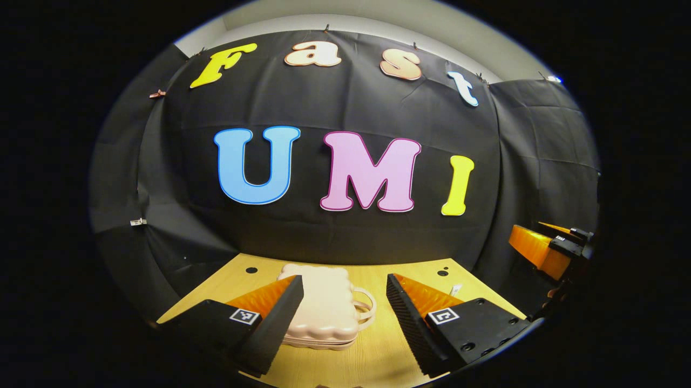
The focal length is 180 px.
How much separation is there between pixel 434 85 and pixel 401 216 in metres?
0.696

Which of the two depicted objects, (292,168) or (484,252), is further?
(484,252)

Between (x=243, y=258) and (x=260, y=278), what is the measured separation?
18.8 cm

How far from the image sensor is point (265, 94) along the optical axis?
49.2 cm

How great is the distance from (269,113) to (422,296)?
685 millimetres

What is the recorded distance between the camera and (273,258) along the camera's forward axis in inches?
27.04

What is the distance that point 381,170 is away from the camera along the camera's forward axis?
59.4 centimetres

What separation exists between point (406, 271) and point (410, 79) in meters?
0.964

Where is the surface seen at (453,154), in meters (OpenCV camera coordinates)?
(0.441, -0.209, 0.626)

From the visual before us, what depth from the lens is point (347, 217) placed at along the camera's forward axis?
63.5 cm

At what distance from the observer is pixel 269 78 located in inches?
18.79

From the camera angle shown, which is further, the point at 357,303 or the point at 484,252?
the point at 484,252

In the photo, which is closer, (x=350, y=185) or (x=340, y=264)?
(x=350, y=185)

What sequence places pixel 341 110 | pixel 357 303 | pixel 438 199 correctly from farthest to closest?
pixel 438 199 → pixel 341 110 → pixel 357 303

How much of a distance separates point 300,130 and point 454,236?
0.852 m

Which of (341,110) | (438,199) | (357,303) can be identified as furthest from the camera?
(438,199)

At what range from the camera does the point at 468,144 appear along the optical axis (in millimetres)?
631

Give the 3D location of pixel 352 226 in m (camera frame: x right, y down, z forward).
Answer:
(0.013, 0.120, 0.650)

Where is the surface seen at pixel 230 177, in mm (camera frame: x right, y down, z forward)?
(-437, -85, 531)

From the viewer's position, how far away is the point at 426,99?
22.45 inches

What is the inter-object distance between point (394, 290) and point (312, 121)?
0.592 meters

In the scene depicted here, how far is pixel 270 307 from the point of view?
0.268ft

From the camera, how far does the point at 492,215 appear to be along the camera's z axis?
728mm
